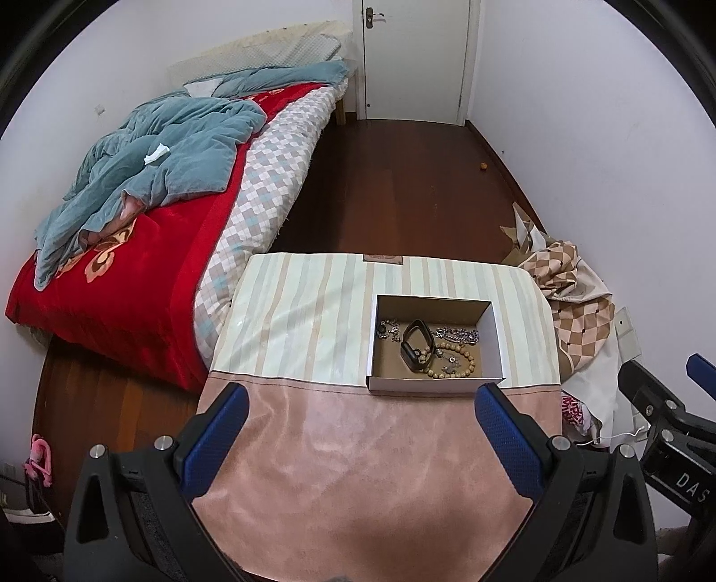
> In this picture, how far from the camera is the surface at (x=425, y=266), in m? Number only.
0.49
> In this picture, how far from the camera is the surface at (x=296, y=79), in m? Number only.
1.19
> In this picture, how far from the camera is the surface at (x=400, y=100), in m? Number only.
1.77
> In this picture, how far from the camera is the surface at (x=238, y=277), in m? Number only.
0.50
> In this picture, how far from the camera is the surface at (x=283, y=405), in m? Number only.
0.36
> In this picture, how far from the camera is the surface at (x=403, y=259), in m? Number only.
0.50
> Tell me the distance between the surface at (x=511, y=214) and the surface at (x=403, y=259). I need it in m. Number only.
1.13
